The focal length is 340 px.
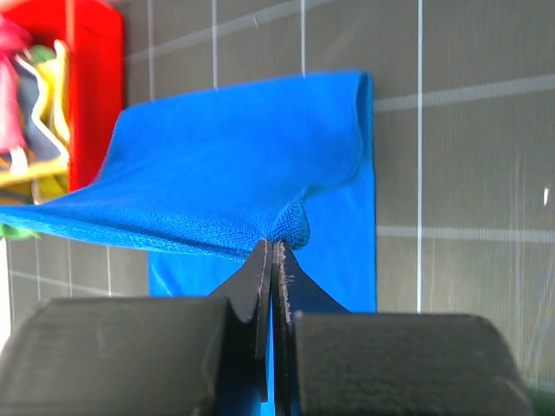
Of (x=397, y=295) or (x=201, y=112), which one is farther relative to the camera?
(x=201, y=112)

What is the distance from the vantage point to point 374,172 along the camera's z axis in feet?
0.963

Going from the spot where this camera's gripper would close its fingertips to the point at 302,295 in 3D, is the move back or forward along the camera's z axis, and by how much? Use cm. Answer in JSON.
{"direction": "back", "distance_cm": 6.5}

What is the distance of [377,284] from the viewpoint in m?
0.298

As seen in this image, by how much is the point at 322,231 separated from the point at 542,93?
196 millimetres

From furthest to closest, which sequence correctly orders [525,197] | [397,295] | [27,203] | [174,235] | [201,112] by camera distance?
[27,203] → [201,112] → [397,295] → [525,197] → [174,235]

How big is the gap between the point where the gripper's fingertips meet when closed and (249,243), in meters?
0.010

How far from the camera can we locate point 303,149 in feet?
1.032

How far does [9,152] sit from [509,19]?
50.7 centimetres

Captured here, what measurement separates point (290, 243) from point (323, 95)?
203 millimetres

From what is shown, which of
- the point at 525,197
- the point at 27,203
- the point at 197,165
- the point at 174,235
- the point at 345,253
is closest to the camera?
the point at 174,235

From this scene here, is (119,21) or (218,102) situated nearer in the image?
(218,102)

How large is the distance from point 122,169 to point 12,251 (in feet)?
1.377

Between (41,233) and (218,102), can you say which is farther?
(41,233)

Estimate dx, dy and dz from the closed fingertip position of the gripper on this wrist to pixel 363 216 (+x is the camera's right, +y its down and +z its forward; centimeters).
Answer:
(7.8, -1.0, 15.0)

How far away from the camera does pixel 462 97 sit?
0.845 ft

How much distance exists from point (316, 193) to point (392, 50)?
0.136 metres

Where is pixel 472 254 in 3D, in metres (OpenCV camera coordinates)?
(0.149, 0.036, 0.260)

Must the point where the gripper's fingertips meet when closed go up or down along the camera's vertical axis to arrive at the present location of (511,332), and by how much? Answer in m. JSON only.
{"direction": "down", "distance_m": 0.075}

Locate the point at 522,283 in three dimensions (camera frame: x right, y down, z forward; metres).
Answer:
(0.177, 0.056, 0.245)

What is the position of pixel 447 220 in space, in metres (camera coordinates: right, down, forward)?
(0.133, 0.010, 0.267)

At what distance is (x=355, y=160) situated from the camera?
0.293m

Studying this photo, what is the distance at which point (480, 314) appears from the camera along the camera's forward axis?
25.9cm

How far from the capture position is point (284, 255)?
0.120 m

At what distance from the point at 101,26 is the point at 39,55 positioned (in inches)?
5.73

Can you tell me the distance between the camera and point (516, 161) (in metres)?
0.243

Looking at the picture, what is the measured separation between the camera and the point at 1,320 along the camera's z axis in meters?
0.677
